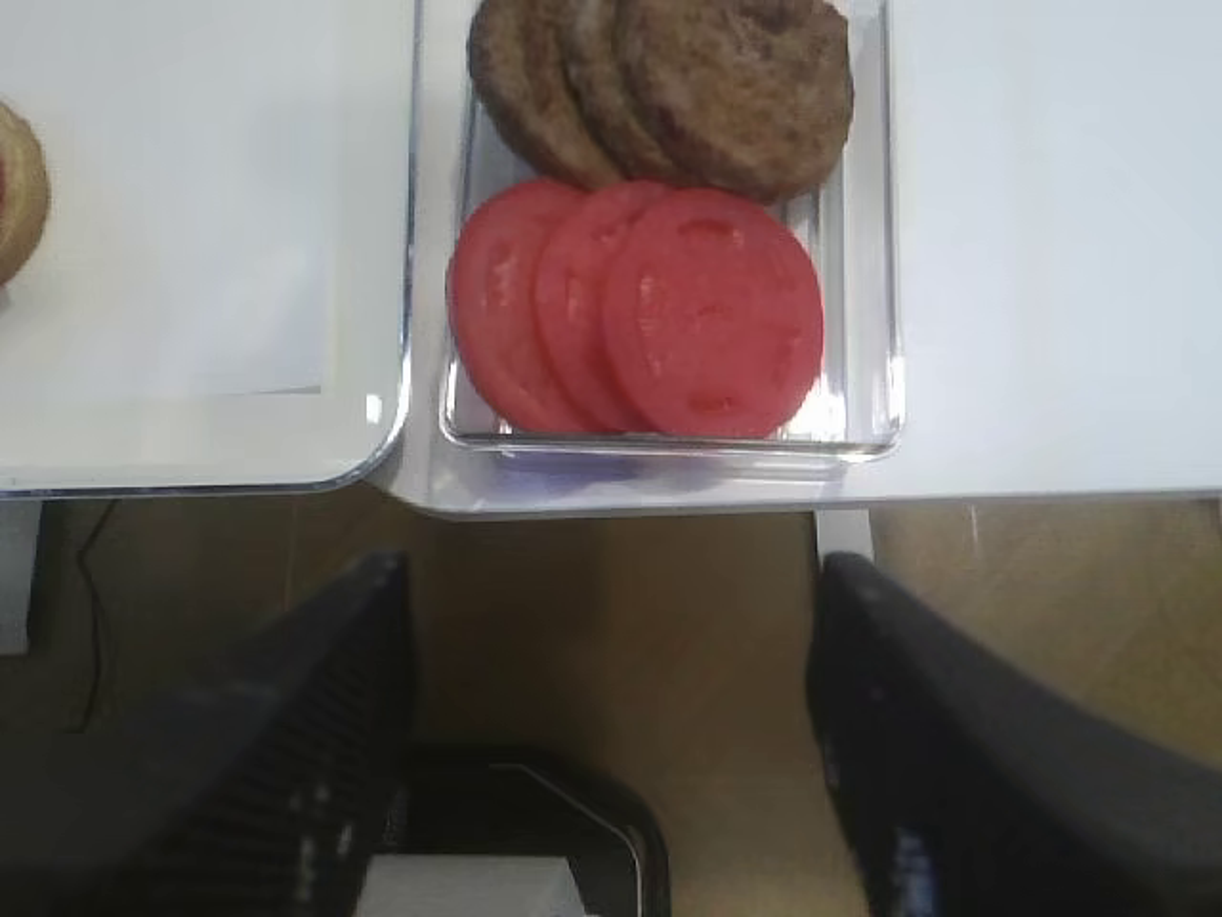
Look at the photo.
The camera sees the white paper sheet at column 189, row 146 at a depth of 35.0cm.
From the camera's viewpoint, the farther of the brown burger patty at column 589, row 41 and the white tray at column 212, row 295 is the white tray.
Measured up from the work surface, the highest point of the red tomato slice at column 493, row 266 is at 5.7cm.
